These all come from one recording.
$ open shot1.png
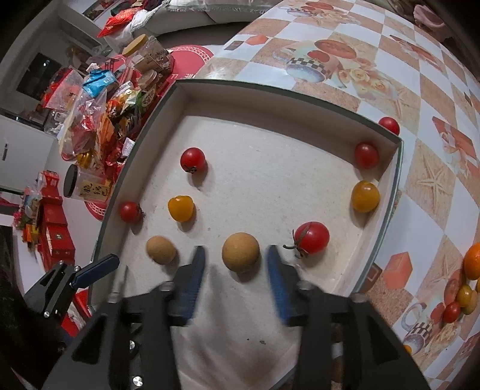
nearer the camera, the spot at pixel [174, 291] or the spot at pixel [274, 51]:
the spot at pixel [174, 291]
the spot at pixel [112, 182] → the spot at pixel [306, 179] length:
54.1cm
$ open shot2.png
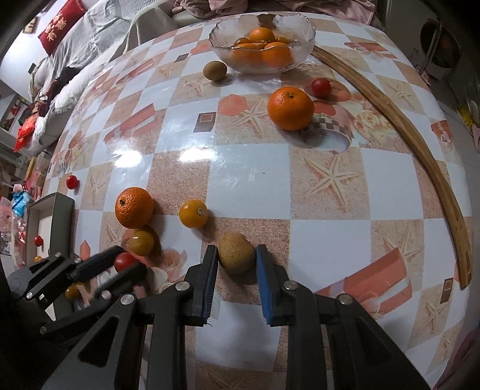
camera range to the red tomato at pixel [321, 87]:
13.5cm
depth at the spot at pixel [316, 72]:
15.7cm
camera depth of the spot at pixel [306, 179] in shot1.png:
12.9cm
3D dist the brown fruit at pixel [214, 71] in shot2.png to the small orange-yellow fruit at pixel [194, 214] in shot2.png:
16.0cm
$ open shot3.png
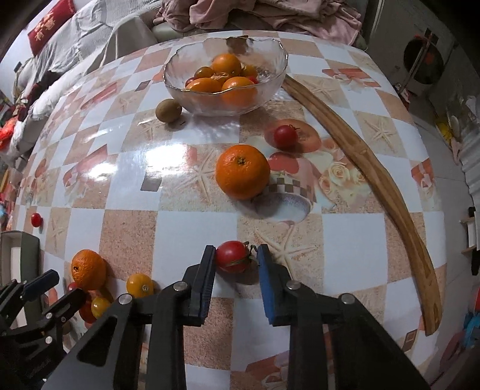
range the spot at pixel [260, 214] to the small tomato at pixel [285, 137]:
6.6cm
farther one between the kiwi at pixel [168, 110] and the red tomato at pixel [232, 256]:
the kiwi
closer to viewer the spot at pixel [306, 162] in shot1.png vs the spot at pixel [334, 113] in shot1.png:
the spot at pixel [334, 113] in shot1.png
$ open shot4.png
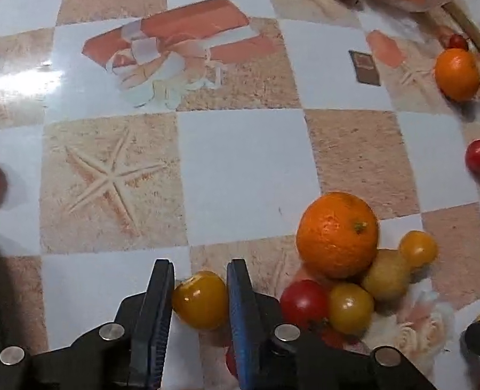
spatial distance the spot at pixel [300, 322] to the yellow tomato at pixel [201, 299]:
4.3cm
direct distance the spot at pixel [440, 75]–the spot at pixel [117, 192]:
22.1cm
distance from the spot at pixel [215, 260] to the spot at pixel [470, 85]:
20.6cm
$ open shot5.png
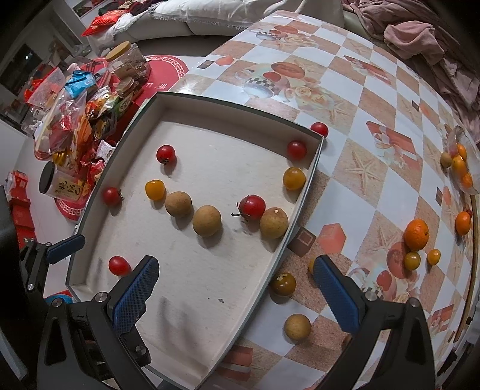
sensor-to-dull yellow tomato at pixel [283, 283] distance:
14.5cm
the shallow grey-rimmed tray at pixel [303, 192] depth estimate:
14.9cm
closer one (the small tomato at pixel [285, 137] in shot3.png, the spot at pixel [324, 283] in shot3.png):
the spot at pixel [324, 283] in shot3.png
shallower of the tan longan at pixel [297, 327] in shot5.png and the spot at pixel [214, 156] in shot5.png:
the tan longan at pixel [297, 327] in shot5.png
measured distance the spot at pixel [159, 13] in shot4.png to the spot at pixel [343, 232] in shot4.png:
15.1cm
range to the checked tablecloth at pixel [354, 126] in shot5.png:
18.2cm
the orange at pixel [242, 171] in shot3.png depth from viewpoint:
11.5cm
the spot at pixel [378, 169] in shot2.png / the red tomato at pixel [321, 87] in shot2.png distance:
9.2cm
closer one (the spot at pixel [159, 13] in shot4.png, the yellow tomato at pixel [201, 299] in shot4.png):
the yellow tomato at pixel [201, 299] in shot4.png
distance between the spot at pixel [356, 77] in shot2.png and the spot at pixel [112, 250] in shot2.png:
30.6cm
